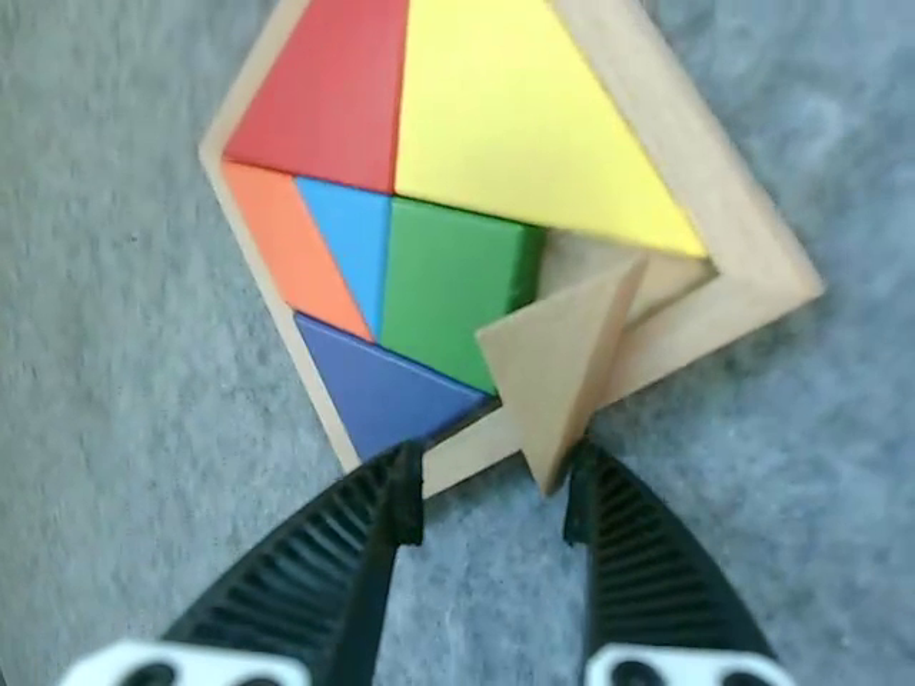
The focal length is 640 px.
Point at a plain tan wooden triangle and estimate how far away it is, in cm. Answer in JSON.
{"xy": [548, 353], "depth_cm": 11.1}
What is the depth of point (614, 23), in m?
0.104
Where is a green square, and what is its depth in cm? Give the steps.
Location: (462, 267)
Edge pixels: (438, 371), (471, 213)
Size in pixels = √((471 - 438)² + (371 - 213)²) = 161 px
Physical size ≈ 3.5 cm
Distance from the camera = focal length × physical size / size in pixels = 640 × 3.5 / 161 = 13.9 cm
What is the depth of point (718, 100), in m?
0.104
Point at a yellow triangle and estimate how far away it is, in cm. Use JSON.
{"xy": [512, 132], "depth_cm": 11.9}
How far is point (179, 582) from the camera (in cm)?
27.3
